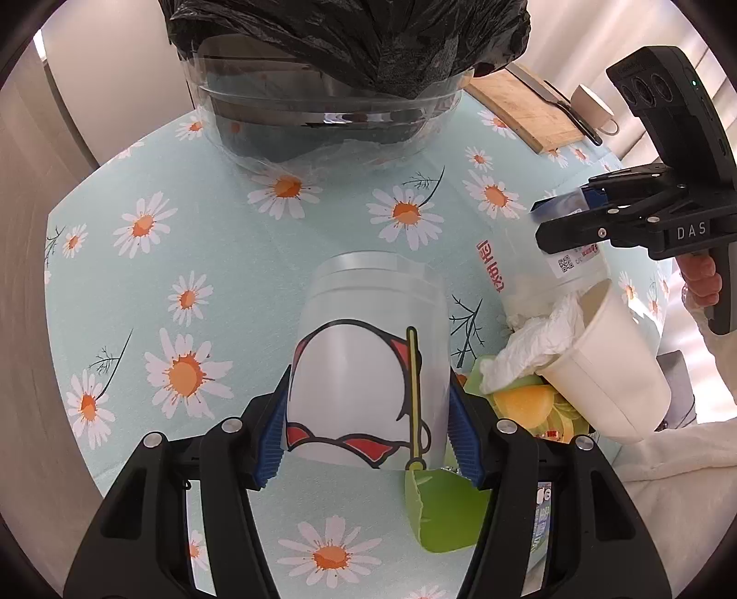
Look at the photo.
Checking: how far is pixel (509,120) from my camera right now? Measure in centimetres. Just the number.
30.4
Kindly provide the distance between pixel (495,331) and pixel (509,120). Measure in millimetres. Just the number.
312
